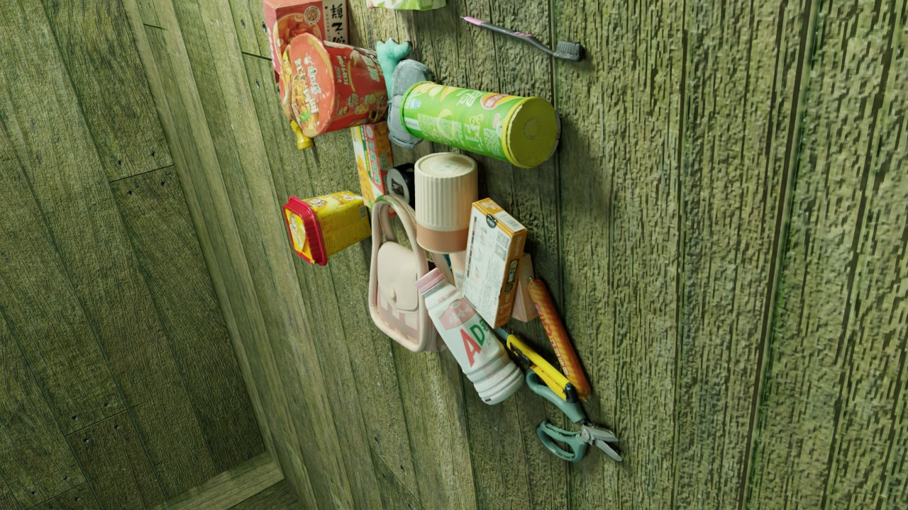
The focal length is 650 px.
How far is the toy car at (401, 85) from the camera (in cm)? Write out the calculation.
Opposite edges: (417, 60), (399, 145)
Physical span across the line of sight ≈ 11.4 cm
Span in the image = √((417 − 399)² + (145 − 60)²) = 87 px
Distance from the camera = focal length × physical span / span in the image = 650 × 11.4 / 87 = 85.2 cm
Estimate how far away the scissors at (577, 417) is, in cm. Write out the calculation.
Opposite edges: (526, 371), (621, 460)
Physical span across the line of sight ≈ 16.6 cm
Span in the image = √((621 − 526)² + (460 − 371)²) = 130 px
Distance from the camera = focal length × physical span / span in the image = 650 × 16.6 / 130 = 83.0 cm
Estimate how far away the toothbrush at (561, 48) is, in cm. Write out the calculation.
Opposite edges: (463, 19), (583, 48)
Physical span across the line of sight ≈ 12.6 cm
Span in the image = √((583 − 463)² + (48 − 19)²) = 123 px
Distance from the camera = focal length × physical span / span in the image = 650 × 12.6 / 123 = 66.6 cm
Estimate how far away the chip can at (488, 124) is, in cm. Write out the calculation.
Opposite edges: (399, 112), (560, 135)
Physical span across the line of sight ≈ 18.3 cm
Span in the image = √((560 − 399)² + (135 − 112)²) = 163 px
Distance from the camera = focal length × physical span / span in the image = 650 × 18.3 / 163 = 73.0 cm
